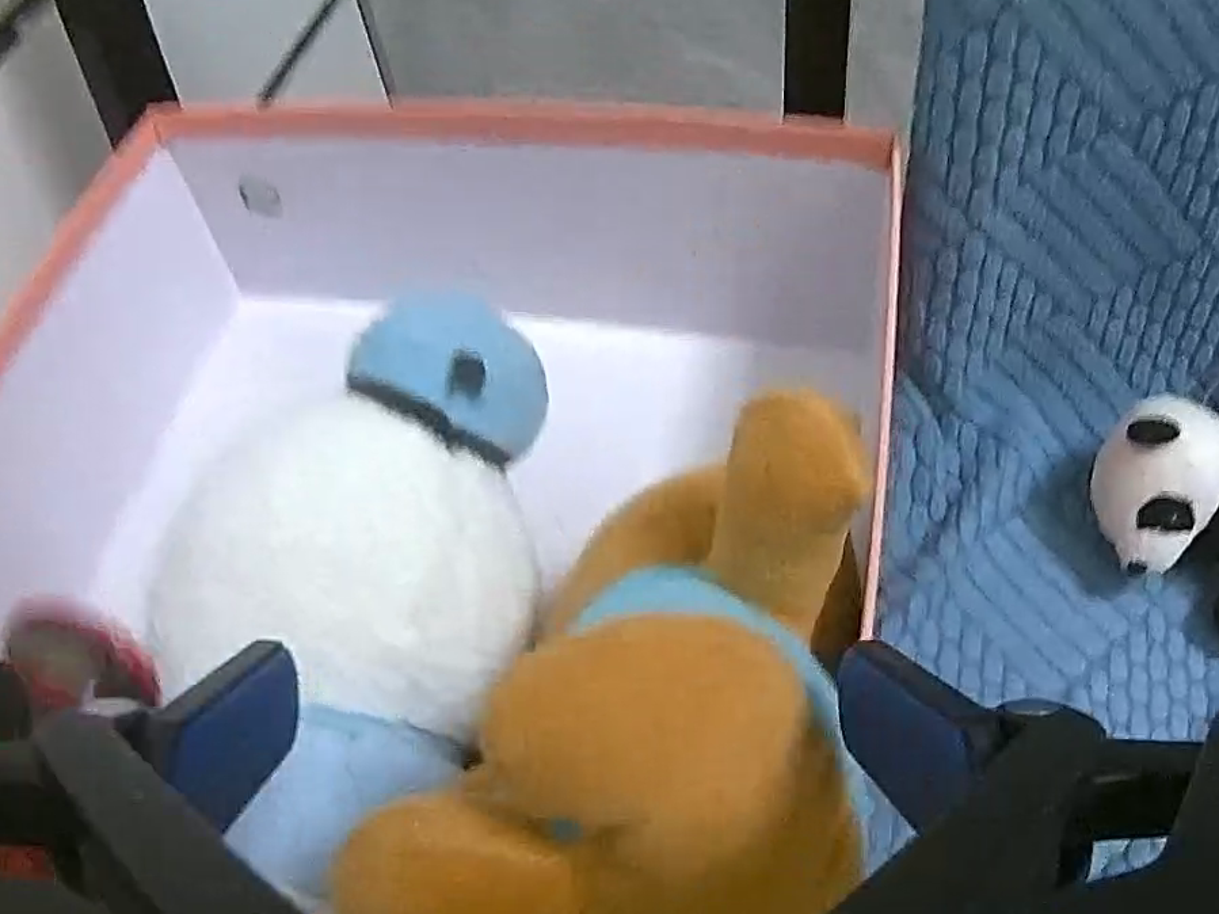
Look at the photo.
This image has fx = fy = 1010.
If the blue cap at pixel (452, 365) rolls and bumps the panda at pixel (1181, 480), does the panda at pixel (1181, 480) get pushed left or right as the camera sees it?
Right.
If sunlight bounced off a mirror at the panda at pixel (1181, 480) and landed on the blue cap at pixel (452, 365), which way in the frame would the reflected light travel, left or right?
Left.
